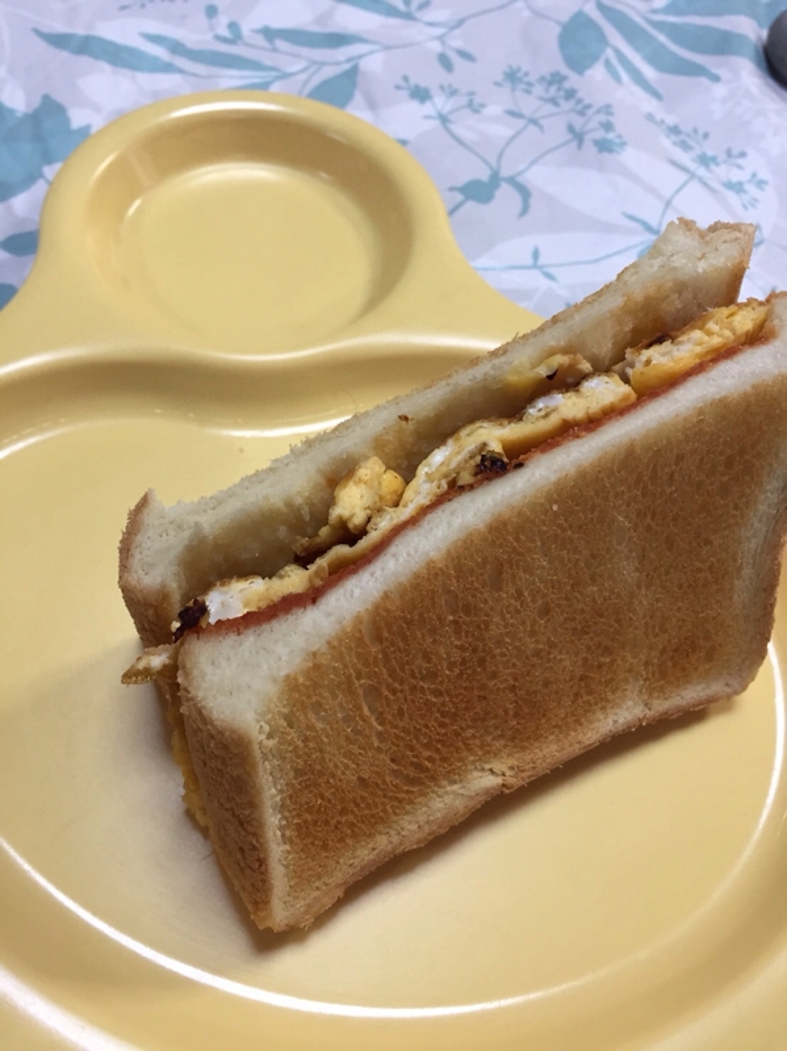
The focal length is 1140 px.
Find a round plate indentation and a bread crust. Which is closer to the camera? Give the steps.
Round plate indentation: pixel (250, 229), depth ≈ 26.7 cm
Bread crust: pixel (394, 440), depth ≈ 18.9 cm
Depths: 18.9 < 26.7
Closer: bread crust
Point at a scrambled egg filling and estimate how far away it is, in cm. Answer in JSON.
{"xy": [465, 463], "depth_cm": 18.0}
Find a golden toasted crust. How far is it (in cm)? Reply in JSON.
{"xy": [473, 607], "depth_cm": 17.5}
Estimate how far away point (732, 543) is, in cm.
19.9
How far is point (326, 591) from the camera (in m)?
0.172
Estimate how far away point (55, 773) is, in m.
0.191
